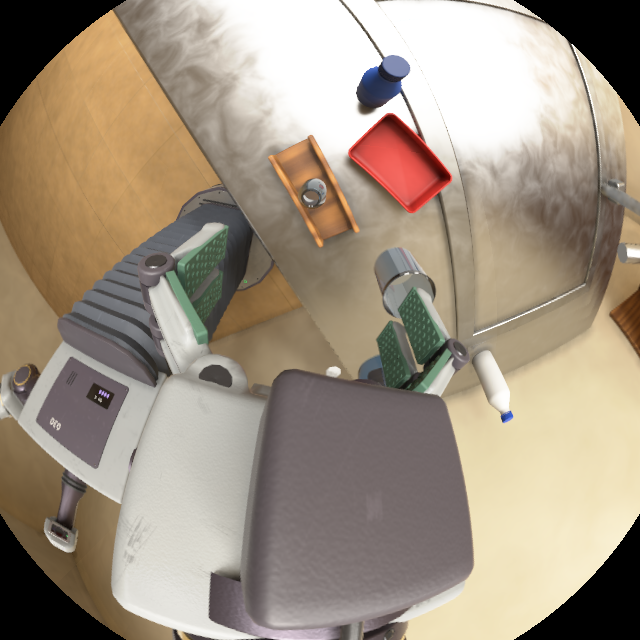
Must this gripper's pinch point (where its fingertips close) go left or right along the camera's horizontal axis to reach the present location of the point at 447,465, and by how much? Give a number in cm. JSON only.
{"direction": "right", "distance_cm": 2.3}

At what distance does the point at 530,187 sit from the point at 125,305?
85.0 centimetres

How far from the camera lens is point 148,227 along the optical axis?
3.794 ft

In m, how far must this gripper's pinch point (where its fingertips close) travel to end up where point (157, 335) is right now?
0.090

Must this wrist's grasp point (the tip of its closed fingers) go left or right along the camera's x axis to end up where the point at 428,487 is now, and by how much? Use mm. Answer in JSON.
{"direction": "right", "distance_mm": 18}

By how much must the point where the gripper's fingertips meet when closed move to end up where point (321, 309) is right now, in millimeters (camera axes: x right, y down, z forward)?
(7, -3, 326)

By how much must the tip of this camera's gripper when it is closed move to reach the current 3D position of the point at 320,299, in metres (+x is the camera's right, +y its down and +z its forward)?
(0.005, -0.022, 0.309)

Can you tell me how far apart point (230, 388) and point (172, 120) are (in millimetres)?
1553

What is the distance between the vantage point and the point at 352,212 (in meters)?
0.327

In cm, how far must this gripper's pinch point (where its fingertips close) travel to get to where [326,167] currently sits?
21.9

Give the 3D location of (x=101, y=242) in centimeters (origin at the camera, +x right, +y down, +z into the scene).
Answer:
(-183.5, -65.1, 117.3)

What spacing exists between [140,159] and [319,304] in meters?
1.537

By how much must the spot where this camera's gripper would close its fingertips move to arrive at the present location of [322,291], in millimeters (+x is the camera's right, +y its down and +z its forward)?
(9, -36, 296)

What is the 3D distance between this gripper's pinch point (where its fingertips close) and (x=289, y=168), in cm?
24.9

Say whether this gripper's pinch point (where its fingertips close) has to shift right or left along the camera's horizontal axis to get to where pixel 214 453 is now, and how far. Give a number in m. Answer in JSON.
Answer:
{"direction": "left", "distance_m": 0.016}

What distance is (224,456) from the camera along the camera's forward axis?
0.034 meters

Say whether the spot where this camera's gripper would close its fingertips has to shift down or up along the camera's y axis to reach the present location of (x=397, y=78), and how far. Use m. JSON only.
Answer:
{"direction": "up", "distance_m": 0.204}

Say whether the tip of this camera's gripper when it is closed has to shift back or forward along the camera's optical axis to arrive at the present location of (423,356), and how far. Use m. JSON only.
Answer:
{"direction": "back", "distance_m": 0.029}

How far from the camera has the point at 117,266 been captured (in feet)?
1.378

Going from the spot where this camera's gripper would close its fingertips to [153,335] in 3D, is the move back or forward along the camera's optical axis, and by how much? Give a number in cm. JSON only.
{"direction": "back", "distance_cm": 5.0}
